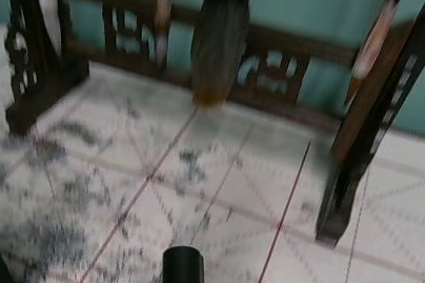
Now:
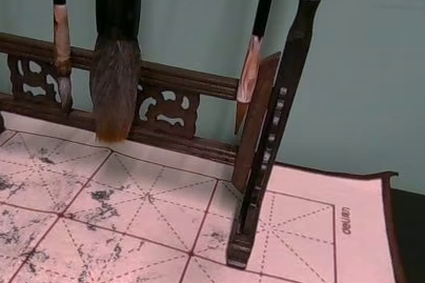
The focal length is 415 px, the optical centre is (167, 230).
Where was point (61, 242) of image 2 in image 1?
[151, 207]
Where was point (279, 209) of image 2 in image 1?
[374, 182]
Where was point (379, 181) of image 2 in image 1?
out of view
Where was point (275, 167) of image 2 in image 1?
hidden
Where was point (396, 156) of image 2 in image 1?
out of view
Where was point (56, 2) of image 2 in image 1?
out of view
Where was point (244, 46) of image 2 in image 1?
out of view
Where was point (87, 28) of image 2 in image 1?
out of view
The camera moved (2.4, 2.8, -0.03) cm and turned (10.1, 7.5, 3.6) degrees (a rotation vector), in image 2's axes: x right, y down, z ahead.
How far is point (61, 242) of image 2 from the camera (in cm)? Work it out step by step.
In image 1: (151, 207)
Lens distortion: small
With the camera's turn undone = (151, 207) rotated by (-10.1, -7.5, -3.6) degrees = (97, 283)
Shift in y = 283 − 242 = 41 px
Pixels from centre = 283 − 230 = 53 px
Depth = (focal length × move down − pixels from centre × move ahead) ÷ shift = (415 × 2.8 − 53 × (-0.03)) ÷ 41 = (1162 − (-1.59)) ÷ 41 = 1163.59 ÷ 41 = 28.4 cm
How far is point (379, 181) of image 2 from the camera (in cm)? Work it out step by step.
In image 1: out of view, so can't triangulate
Depth ≈ 36.6 cm
